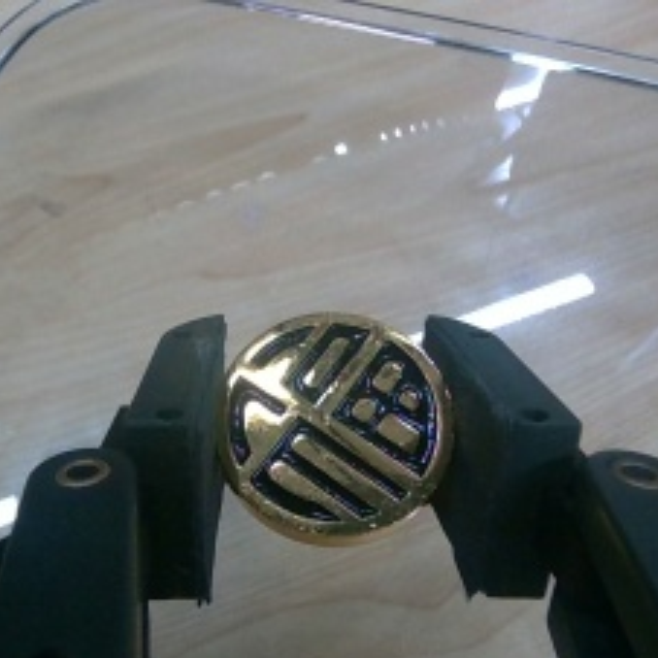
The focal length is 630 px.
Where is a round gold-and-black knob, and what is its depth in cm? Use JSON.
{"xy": [333, 429], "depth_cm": 9.3}
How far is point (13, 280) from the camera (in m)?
0.199
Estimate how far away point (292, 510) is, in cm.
8.7
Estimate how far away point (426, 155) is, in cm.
21.4
